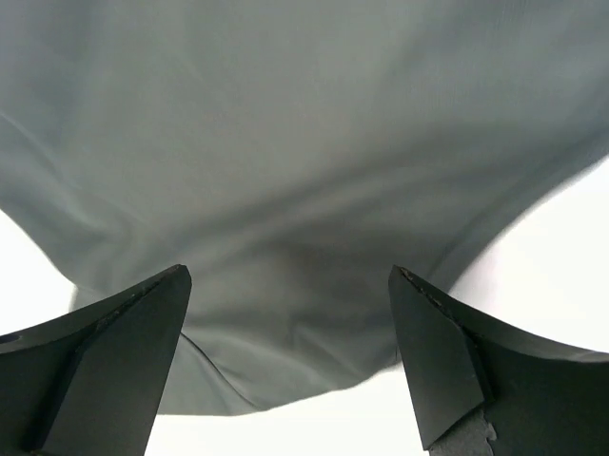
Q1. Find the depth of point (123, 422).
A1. about 9.6 cm

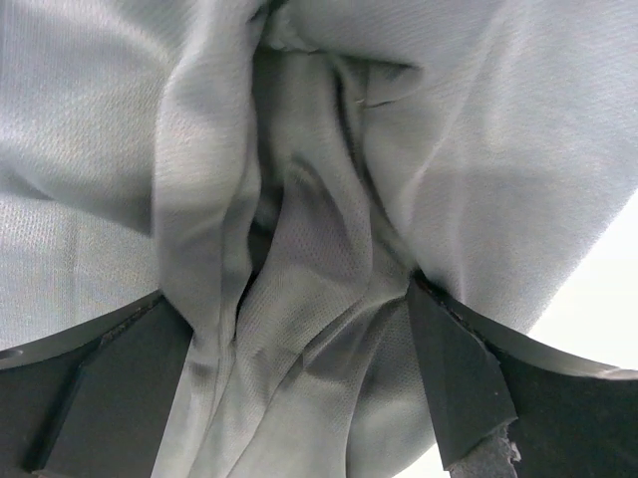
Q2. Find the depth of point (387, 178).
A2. about 11.6 cm

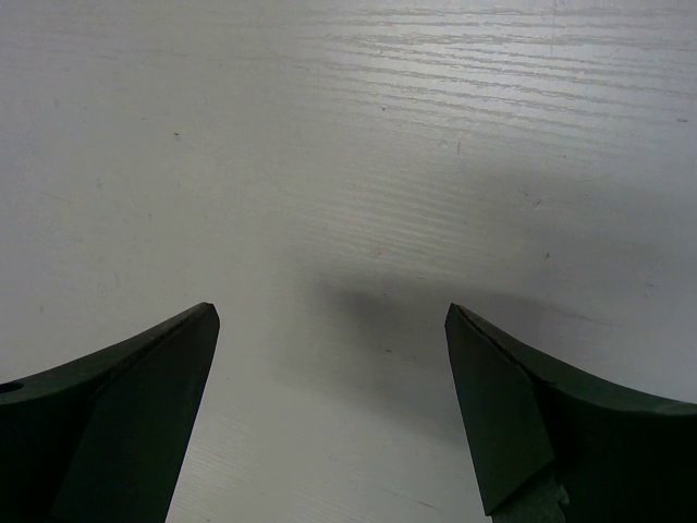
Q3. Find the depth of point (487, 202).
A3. about 18.7 cm

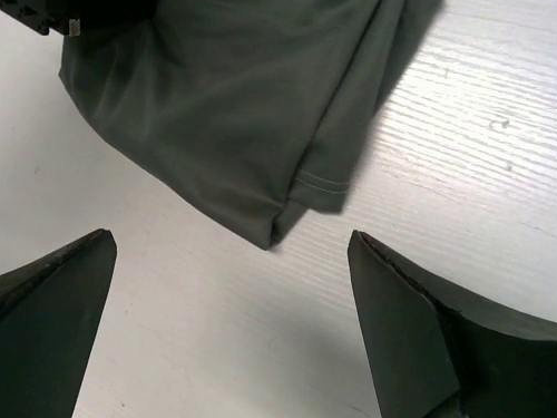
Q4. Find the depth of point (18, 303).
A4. about 8.5 cm

